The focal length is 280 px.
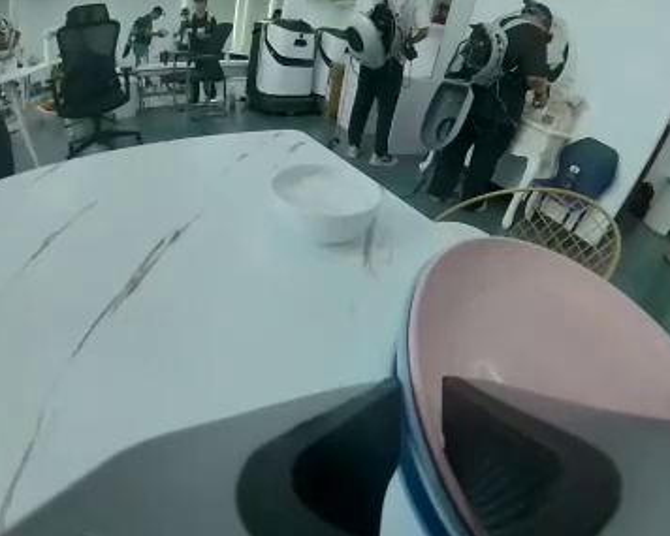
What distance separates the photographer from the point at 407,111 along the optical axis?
2.196 metres

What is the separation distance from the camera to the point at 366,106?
6.584 ft

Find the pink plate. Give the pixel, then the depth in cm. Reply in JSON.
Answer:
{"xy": [565, 322], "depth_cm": 13.6}

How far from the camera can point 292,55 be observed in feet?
8.461

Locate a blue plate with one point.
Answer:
[426,516]

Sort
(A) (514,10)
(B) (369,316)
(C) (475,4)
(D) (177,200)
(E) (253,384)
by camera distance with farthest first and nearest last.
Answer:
(C) (475,4) > (A) (514,10) > (D) (177,200) > (B) (369,316) > (E) (253,384)

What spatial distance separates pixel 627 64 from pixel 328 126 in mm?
2738

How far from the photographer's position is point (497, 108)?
1.294 meters

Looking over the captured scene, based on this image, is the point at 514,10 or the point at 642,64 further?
the point at 514,10

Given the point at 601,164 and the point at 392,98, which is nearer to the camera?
the point at 601,164

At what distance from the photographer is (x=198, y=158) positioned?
0.364m

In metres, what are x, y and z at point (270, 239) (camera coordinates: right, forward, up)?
(-0.058, 0.258, 0.025)

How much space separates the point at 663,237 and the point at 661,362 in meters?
4.393

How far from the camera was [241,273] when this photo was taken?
8.83 inches

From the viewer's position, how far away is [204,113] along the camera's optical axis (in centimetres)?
282.4

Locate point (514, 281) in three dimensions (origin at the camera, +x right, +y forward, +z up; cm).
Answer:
(10.3, 14.3, -1.0)

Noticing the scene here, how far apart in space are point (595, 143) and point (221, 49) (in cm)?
332.8

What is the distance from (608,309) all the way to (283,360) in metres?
0.211

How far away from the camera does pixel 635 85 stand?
0.898m
